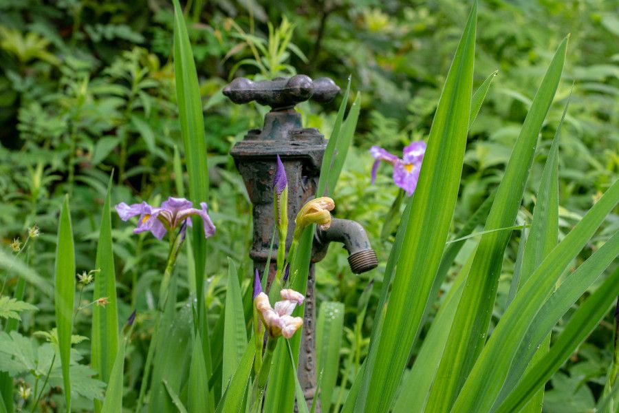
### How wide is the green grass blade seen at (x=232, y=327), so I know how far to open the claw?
2.2cm

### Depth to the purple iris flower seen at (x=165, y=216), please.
103.7cm

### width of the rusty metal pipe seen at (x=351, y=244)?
2.9cm

